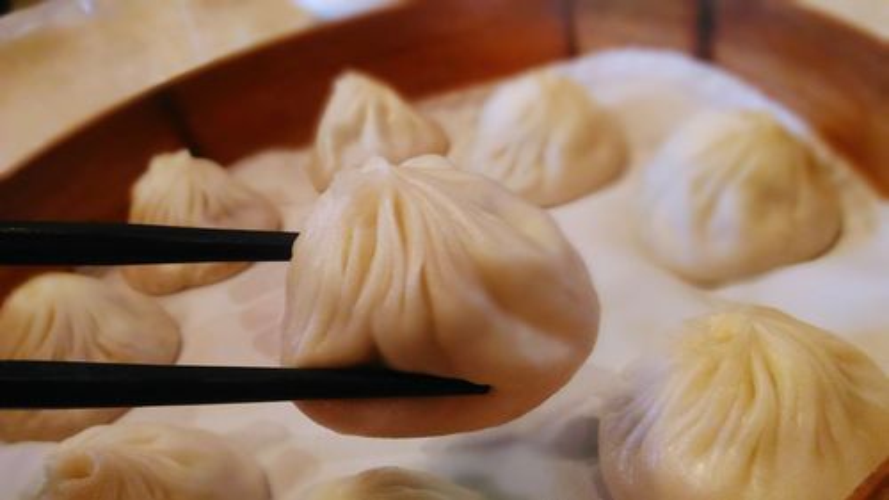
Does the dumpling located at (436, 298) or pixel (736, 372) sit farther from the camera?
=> pixel (736, 372)
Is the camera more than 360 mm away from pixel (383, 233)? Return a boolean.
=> false
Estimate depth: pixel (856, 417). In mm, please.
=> 217
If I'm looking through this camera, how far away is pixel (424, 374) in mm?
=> 187
